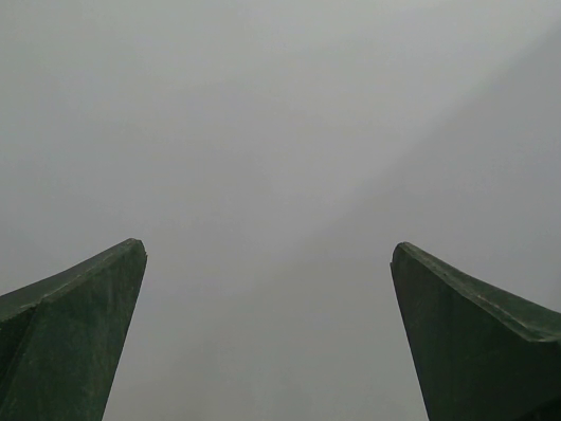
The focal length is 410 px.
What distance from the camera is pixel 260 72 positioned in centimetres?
43.5

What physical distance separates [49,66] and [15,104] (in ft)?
0.156

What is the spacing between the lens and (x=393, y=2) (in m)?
0.483

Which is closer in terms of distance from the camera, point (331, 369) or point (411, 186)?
point (331, 369)

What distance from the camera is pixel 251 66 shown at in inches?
17.06

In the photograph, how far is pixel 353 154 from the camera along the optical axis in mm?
460

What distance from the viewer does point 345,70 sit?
0.463 m

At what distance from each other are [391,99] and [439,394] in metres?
0.416

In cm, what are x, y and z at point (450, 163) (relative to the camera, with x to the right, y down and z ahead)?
(20.5, -5.7, 49.6)

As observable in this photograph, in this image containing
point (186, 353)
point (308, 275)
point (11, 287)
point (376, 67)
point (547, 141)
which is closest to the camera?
point (11, 287)

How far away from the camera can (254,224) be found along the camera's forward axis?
0.424 m

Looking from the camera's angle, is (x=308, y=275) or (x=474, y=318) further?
(x=308, y=275)

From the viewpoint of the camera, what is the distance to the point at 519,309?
8.9cm

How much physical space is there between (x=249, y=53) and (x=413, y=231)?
0.891 feet

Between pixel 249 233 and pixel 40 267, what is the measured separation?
0.194 meters

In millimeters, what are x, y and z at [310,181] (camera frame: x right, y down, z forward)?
(32, -32, 444)

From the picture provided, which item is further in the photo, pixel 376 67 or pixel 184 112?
pixel 376 67

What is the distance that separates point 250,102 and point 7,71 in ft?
0.752

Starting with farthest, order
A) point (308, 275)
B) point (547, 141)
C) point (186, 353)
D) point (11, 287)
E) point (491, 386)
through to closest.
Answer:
1. point (547, 141)
2. point (308, 275)
3. point (186, 353)
4. point (11, 287)
5. point (491, 386)

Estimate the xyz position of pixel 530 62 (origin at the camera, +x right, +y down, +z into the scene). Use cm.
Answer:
(32.8, -19.4, 53.4)

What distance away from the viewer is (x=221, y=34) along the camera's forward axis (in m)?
0.426

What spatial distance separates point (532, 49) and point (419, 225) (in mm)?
291

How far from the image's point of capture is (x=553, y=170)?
1.773 feet
